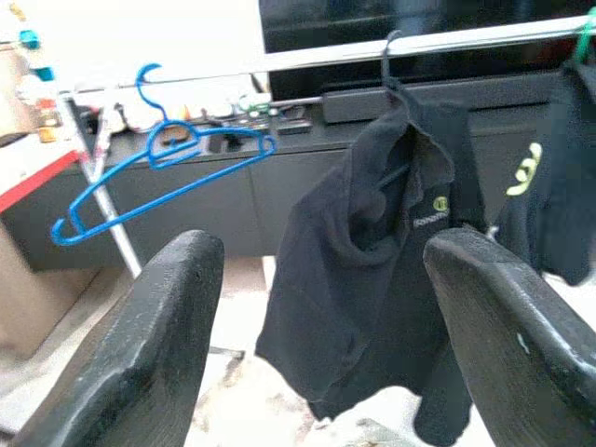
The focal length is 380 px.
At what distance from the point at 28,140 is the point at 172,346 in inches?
46.55

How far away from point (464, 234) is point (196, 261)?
0.07m

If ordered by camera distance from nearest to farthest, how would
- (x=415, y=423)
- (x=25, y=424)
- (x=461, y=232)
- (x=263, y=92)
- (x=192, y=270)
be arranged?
(x=25, y=424) < (x=192, y=270) < (x=461, y=232) < (x=415, y=423) < (x=263, y=92)

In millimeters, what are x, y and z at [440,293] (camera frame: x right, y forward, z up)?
(36, 96, -18)

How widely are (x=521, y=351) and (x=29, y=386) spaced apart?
1250 mm

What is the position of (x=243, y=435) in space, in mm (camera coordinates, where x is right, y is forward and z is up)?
(-136, 886, -506)

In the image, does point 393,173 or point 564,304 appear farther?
point 393,173

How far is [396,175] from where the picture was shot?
419 millimetres

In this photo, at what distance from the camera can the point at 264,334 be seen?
54.3 centimetres

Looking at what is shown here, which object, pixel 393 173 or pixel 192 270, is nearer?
pixel 192 270

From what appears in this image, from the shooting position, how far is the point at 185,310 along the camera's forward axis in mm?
69

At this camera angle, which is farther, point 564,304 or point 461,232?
point 461,232

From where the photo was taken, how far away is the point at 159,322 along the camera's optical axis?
0.06 metres

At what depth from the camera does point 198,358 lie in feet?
0.26

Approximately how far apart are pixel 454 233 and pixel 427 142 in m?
0.35

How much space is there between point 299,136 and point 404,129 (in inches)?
22.83

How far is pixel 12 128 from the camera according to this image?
1052 millimetres

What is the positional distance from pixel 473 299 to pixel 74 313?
1.37m

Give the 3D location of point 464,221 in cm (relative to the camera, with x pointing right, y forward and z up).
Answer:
(21.5, 49.1, 0.2)

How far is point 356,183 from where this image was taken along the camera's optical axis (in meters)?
0.40

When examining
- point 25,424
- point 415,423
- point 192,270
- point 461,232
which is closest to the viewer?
point 25,424

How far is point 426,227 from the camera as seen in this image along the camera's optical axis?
466 mm

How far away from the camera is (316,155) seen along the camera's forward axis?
934 millimetres
